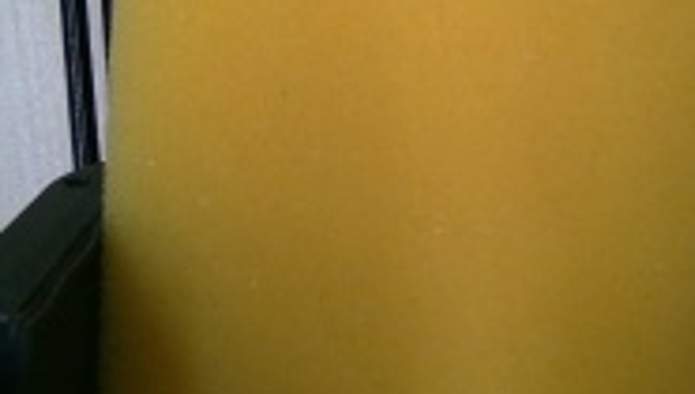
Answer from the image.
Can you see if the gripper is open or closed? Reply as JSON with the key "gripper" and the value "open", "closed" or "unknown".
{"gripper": "unknown"}

Measure the sponge located at (x=460, y=148) to the surface at (x=167, y=159), straight line.
2.7cm

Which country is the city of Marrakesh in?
Morocco

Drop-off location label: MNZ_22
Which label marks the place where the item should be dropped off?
The drop-off location label is MNZ_22.

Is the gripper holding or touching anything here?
I can't tell for sure, because the yellow surface fills most of the view and no grip on it is clearly visible.

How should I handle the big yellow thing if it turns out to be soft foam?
Gently, without squeezing too hard.

